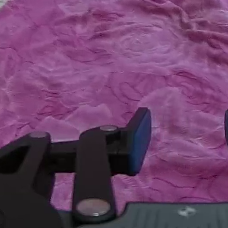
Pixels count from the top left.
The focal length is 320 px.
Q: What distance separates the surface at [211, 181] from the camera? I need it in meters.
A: Roughly 0.227 m
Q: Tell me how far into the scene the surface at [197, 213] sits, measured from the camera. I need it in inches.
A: Roughly 2.5 in
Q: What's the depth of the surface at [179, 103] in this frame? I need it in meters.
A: Roughly 0.276 m
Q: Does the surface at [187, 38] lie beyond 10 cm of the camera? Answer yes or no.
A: Yes
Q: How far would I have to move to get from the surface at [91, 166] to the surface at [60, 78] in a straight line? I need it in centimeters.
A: Roughly 24.8 cm
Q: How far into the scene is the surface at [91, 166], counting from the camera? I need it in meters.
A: Roughly 0.085 m
